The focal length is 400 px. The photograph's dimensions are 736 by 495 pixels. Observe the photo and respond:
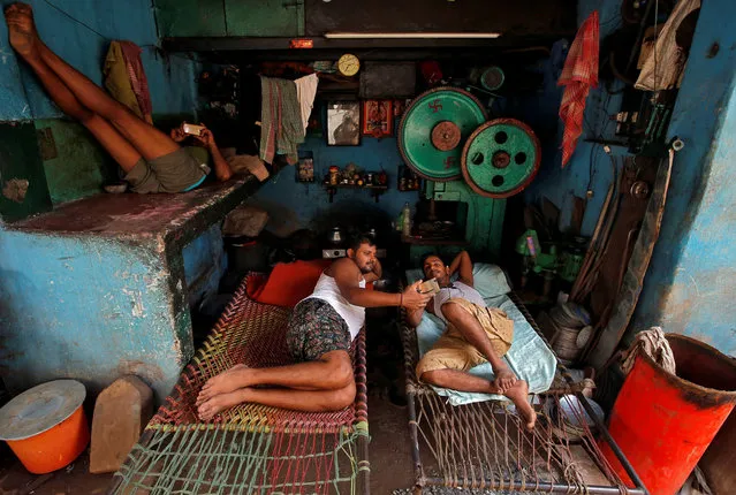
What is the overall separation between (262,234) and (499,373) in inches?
176

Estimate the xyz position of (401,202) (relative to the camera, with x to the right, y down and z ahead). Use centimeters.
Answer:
(50, -69, 608)

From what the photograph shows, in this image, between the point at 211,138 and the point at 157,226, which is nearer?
the point at 157,226

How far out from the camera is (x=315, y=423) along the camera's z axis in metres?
2.31

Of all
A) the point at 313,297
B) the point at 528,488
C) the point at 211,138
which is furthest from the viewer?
the point at 211,138

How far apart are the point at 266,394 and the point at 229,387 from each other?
22 centimetres

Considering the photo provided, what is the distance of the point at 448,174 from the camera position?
14.2 ft

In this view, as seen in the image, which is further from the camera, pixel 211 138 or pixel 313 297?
pixel 211 138

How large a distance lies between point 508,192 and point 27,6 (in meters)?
4.03

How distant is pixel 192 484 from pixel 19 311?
4.88 ft

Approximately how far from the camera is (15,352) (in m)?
2.57

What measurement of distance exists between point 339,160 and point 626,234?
381 centimetres

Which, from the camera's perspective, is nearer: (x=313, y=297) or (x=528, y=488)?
(x=528, y=488)

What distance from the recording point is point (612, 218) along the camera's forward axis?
342 cm

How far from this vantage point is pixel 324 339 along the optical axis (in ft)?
8.97

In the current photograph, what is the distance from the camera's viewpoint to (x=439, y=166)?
430 centimetres

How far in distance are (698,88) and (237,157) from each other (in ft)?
12.5

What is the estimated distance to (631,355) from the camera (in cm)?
271

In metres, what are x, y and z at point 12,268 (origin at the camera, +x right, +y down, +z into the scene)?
(-2.08, 0.12, 2.36)

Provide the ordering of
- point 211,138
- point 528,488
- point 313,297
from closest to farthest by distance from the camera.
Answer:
1. point 528,488
2. point 313,297
3. point 211,138

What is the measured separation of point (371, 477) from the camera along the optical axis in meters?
2.89

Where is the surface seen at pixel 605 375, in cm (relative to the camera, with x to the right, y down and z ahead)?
(196, 106, 334)

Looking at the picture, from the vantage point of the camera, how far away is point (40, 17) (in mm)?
2529
